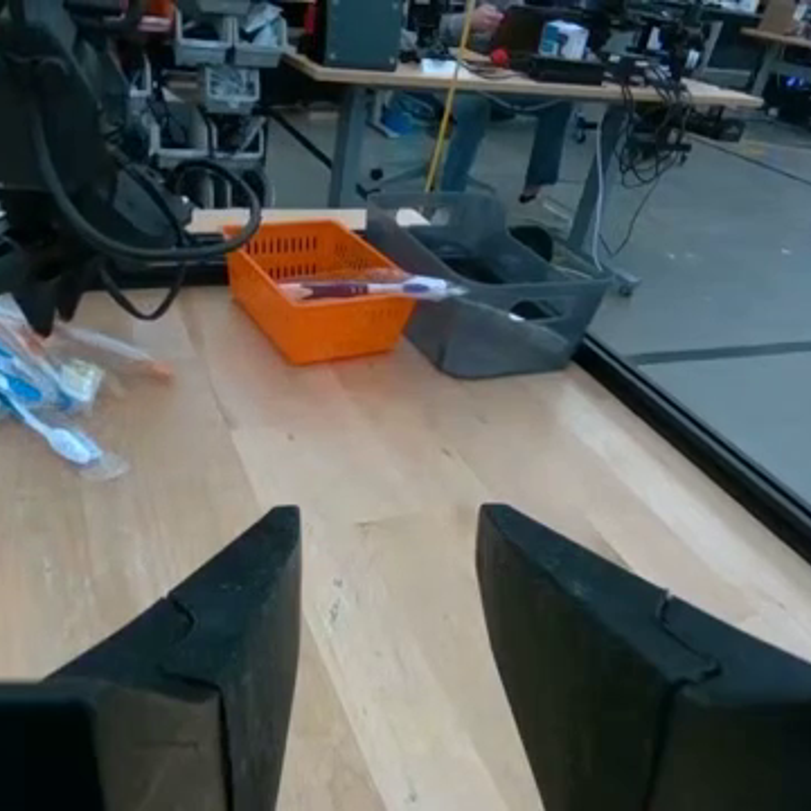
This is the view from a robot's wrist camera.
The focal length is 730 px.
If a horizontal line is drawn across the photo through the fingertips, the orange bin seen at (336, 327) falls above it.
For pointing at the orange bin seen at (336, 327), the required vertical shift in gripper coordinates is down.
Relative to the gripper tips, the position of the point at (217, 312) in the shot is higher.
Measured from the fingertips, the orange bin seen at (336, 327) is 424 mm away.
